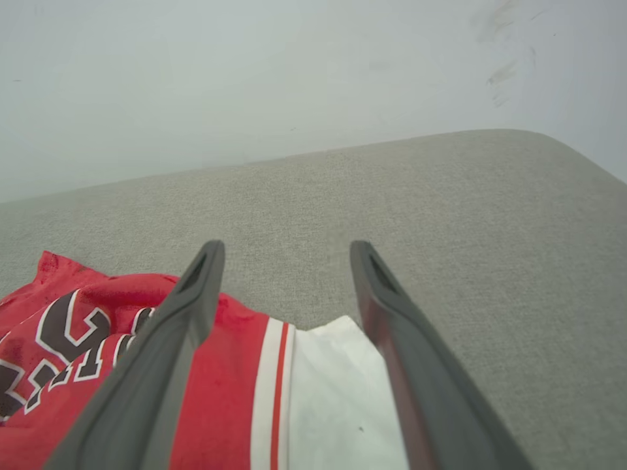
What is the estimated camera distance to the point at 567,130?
63.6cm

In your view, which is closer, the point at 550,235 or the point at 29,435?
the point at 29,435

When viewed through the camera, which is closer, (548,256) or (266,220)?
(548,256)

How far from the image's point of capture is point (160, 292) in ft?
0.729

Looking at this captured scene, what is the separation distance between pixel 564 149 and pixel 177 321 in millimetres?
507

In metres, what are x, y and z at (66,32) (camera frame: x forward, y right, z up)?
(0.470, -0.408, 0.336)

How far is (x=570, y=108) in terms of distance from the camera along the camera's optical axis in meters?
0.610

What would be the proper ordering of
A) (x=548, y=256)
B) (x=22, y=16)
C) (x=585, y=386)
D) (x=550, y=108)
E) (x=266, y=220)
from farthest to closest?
(x=550, y=108)
(x=22, y=16)
(x=266, y=220)
(x=548, y=256)
(x=585, y=386)

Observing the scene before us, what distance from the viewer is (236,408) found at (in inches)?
6.43

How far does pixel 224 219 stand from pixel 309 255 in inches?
4.51

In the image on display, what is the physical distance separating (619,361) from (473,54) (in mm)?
517

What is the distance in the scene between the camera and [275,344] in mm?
205

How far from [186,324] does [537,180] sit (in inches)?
15.45

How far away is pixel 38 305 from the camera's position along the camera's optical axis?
25.6 cm

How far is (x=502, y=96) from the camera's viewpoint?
0.589 meters

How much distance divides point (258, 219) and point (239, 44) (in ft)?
1.149

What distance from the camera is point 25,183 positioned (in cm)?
62.6

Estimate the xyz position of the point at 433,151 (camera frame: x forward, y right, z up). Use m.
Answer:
(0.422, 0.153, 0.109)

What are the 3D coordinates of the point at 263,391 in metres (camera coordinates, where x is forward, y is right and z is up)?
(0.175, -0.028, -0.087)

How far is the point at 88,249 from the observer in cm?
32.6

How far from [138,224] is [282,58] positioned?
0.365 m

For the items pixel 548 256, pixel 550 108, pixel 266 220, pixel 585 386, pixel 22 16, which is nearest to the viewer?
pixel 585 386

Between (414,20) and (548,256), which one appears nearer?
(548,256)
